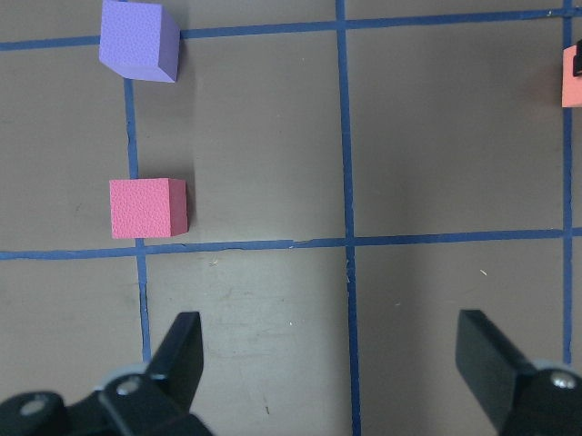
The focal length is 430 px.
Query: distance from camera to the spot at pixel (327, 123)?
Options: 126.7 cm | 47.0 cm | 28.7 cm | 77.2 cm
Result: 47.0 cm
Query: Estimate the distance between the camera and the spot at pixel (482, 73).
Options: 21.6 cm | 98.3 cm | 209.7 cm | 46.1 cm
Result: 46.1 cm
Query: Say the depth of the spot at pixel (159, 246).
Options: 99.3 cm | 48.5 cm
Result: 48.5 cm
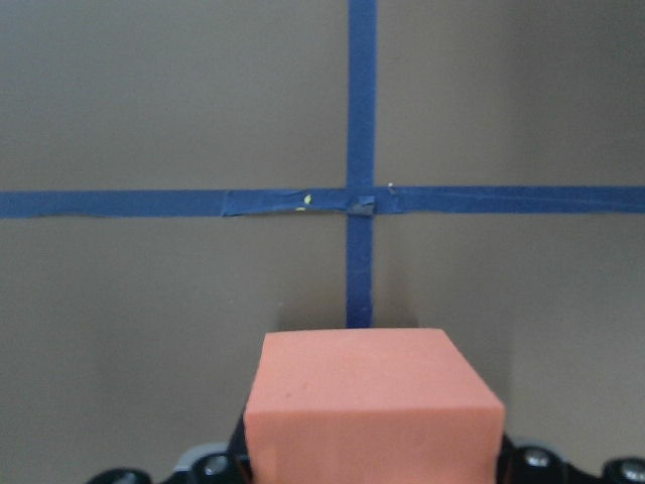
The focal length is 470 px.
Query: distance from camera to the spot at pixel (566, 213)?
Options: 154.1 cm | 16.9 cm | 73.8 cm | 35.4 cm
Result: 16.9 cm
Query: Estimate the distance between the camera and the spot at pixel (229, 406).
Options: 17.7 cm | 4.2 cm | 8.7 cm | 2.1 cm
Result: 17.7 cm
Query: Say the depth of the spot at pixel (243, 122).
Options: 36.9 cm | 7.8 cm | 17.0 cm
Result: 17.0 cm
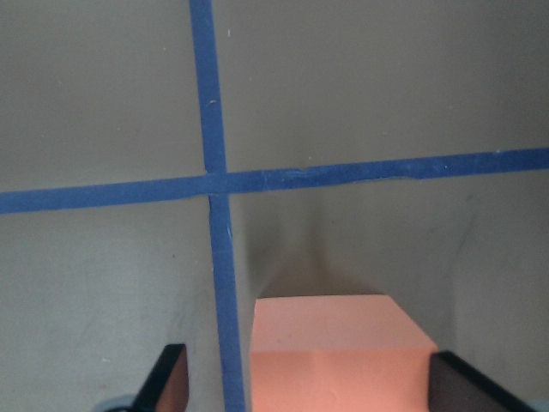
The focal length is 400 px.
Query: distance from camera to the spot at pixel (218, 19)?
Options: 8.2 cm | 18.0 cm
Result: 18.0 cm
Query: Estimate the distance between the camera and the spot at pixel (50, 305).
Options: 5.4 cm | 35.7 cm | 19.0 cm | 10.1 cm
Result: 19.0 cm
Query: Say the depth of the spot at pixel (517, 266).
Options: 18.7 cm | 5.5 cm | 10.1 cm | 3.0 cm
Result: 18.7 cm
